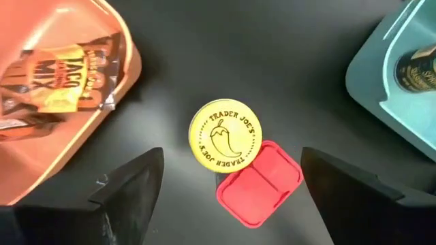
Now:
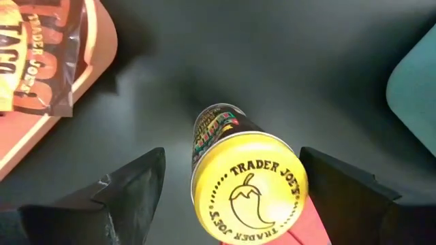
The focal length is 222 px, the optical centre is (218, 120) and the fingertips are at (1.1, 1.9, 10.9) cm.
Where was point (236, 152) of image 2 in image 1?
[211, 107]
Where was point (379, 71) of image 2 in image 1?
[340, 71]
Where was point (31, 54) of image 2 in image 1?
[89, 73]
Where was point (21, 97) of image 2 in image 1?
[83, 101]
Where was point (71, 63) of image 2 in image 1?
[113, 77]
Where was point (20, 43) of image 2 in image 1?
[83, 68]
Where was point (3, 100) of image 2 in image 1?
[71, 104]
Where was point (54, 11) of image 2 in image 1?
[103, 47]
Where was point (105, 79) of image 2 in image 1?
[133, 95]
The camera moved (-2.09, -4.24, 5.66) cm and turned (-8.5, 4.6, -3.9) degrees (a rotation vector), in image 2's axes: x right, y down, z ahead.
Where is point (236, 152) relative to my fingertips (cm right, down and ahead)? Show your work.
Match in image 1: (211, 107)
Lens distortion: small
With the camera's turn undone = (211, 107) rotated by (8.5, -4.6, 3.9) degrees = (195, 72)
Shift in y = 72 - 152 = -80 px
Pixels from centre = 72 - 120 = -48 px
Depth = (focal length * move down - pixels from centre * move ahead) / shift = (222 * (-4.24) - (-48) * 5.66) / (-80) = (-941.28 - (-271.68)) / (-80) = -669.6 / (-80) = 8.4 cm
Right of the camera = (x - centre x) * depth / focal length = (236 - 218) * 8.4 / 222 = 0.7 cm
Down from the camera = (y - centre y) * depth / focal length = (152 - 120) * 8.4 / 222 = 1.2 cm
From the fingertips = (right, down, depth) - fingertips = (0.7, 1.2, 8.4) - (1.1, 1.9, 10.9) = (-0.4, -0.7, -2.5) cm
Would the fingertips close on that exact spot? maybe
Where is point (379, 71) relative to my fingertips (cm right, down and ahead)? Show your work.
Match in image 1: (340, 71)
Lens distortion: small
With the camera's turn undone = (340, 71) rotated by (8.5, -4.6, 3.9) degrees = (326, 46)
Shift in x = 326 - 379 = -53 px
Pixels from centre = 326 - 218 = 108 px
Depth = (focal length * move right - pixels from centre * move ahead) / shift = (222 * (-2.09) - 108 * 5.66) / (-53) = (-463.98 - 611.28) / (-53) = -1075.26 / (-53) = 20.3 cm
Right of the camera ~ 14.9 cm
Down from the camera ~ -4.6 cm
From the fingertips = (right, down, depth) - fingertips = (14.9, -4.6, 20.3) - (1.1, 1.9, 10.9) = (13.8, -6.5, 9.4) cm
Would the fingertips close on that exact spot? no
